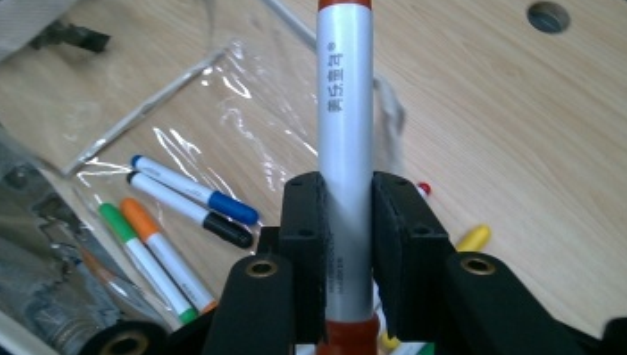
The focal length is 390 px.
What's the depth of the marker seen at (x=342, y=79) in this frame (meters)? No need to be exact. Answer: ~0.09 m
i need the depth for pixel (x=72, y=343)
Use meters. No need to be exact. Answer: ~0.34 m
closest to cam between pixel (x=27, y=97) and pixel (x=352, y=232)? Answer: pixel (x=352, y=232)
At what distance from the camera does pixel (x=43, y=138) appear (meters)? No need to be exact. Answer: ~0.39 m
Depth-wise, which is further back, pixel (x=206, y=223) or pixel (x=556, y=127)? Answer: pixel (x=556, y=127)
